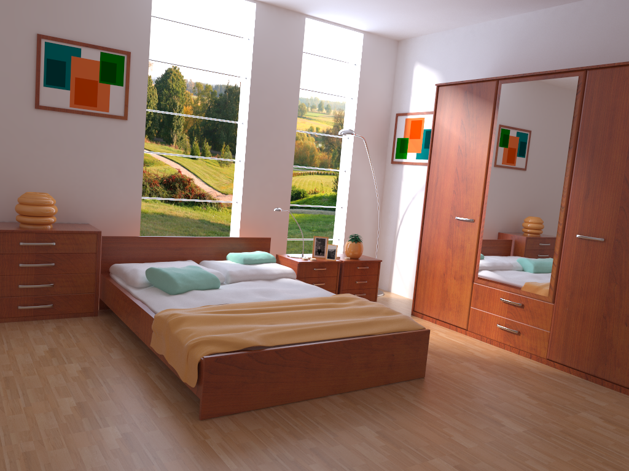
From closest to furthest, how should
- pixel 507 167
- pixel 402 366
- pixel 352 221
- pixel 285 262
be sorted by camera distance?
pixel 402 366
pixel 507 167
pixel 285 262
pixel 352 221

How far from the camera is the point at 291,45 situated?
494 centimetres

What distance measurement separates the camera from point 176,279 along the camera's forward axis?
3475mm

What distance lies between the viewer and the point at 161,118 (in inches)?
254

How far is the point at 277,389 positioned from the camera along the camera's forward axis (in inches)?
105

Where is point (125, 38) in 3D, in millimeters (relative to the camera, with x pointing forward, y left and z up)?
(4146, 1438, 1498)

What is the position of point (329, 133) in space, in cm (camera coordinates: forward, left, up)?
(730, -20, 137)

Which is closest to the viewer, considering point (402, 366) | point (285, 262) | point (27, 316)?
point (402, 366)

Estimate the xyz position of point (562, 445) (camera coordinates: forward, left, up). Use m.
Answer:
(2.54, -1.16, -0.98)

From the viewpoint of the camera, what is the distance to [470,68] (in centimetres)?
485

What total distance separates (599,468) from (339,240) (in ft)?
11.7

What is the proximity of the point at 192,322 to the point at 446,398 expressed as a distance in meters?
1.43

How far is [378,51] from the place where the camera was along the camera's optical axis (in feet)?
18.1

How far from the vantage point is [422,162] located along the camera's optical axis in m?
5.32

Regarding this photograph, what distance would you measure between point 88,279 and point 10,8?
75.7 inches

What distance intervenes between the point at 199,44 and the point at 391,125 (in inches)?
103

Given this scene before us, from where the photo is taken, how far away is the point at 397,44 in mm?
5623

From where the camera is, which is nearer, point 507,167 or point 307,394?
point 307,394

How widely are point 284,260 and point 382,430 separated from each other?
2.30 m

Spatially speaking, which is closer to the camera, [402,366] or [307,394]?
[307,394]

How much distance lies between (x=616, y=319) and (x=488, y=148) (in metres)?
1.51

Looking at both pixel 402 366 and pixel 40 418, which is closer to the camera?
pixel 40 418

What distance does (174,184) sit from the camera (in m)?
6.66
